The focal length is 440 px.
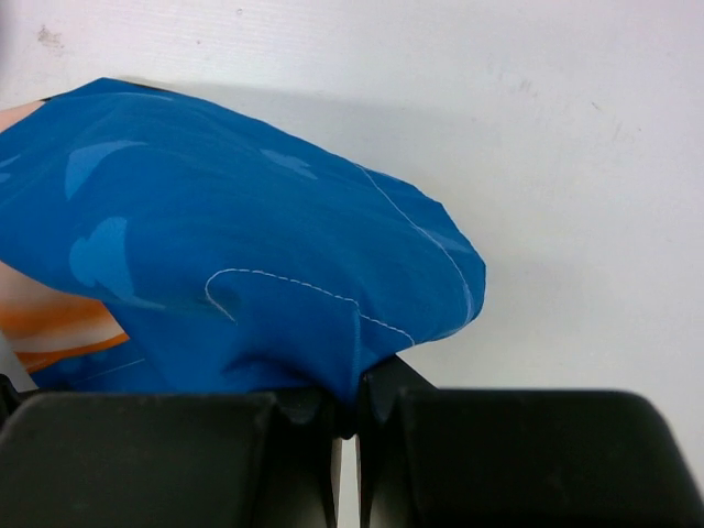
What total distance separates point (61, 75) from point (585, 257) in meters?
0.443

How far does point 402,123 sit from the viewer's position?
0.345 m

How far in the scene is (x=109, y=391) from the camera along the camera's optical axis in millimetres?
329

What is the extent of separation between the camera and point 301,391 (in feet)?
0.270

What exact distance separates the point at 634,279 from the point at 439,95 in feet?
0.782

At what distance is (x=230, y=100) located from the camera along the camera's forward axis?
0.329 metres

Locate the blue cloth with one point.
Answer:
[253,253]

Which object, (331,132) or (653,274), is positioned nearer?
(331,132)

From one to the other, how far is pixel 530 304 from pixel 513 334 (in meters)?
0.031

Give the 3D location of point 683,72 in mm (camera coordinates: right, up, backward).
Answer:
(290, 165, -371)

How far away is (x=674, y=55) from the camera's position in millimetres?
368

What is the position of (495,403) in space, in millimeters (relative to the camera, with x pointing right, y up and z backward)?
(12, -11, -34)

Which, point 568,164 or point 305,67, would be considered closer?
point 305,67

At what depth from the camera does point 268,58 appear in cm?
32.9

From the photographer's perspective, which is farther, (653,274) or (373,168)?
(653,274)

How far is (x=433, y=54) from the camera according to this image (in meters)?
0.344

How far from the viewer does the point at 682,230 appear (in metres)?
0.384

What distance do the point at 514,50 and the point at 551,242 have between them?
6.39 inches
